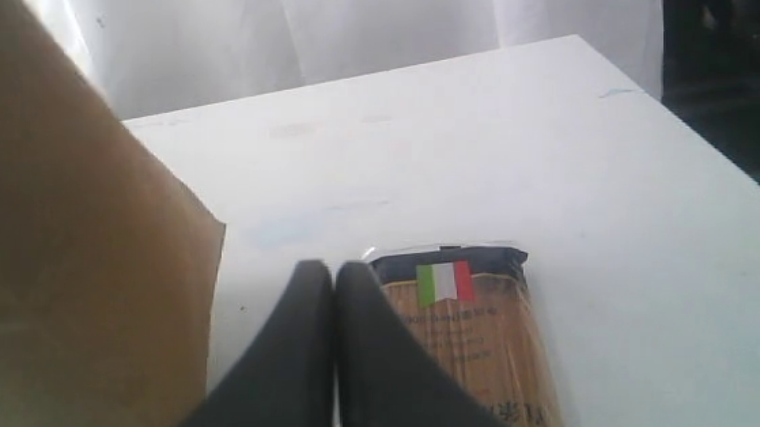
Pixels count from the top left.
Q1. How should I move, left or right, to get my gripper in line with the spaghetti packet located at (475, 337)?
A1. right

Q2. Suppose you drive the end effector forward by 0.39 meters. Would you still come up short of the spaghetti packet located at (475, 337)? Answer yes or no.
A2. no

